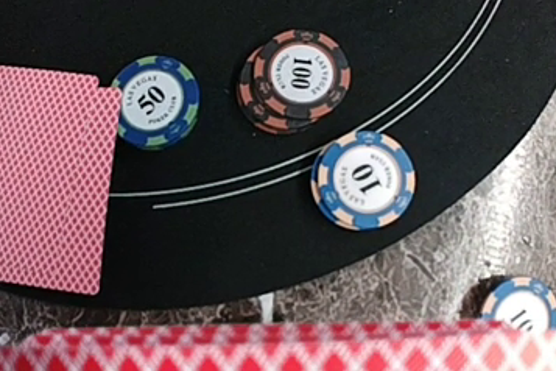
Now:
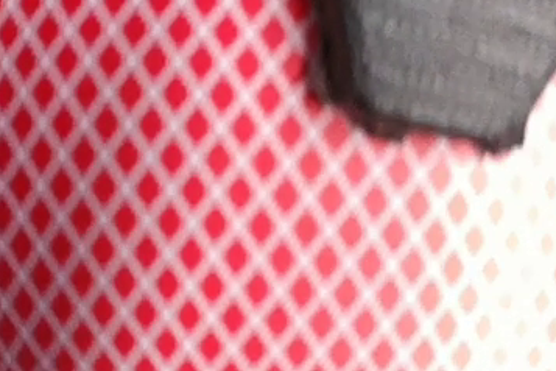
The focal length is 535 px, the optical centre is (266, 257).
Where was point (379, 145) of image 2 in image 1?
moved
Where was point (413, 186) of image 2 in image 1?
moved
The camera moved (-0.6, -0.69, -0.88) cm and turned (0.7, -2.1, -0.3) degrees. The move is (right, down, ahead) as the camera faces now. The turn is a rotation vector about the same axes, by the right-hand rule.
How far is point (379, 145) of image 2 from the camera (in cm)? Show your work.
Match in image 1: it moved, so can't triangulate
Depth ≈ 4.3 cm
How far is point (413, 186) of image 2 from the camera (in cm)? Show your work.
Match in image 1: it moved, so can't triangulate
Depth ≈ 4.4 cm
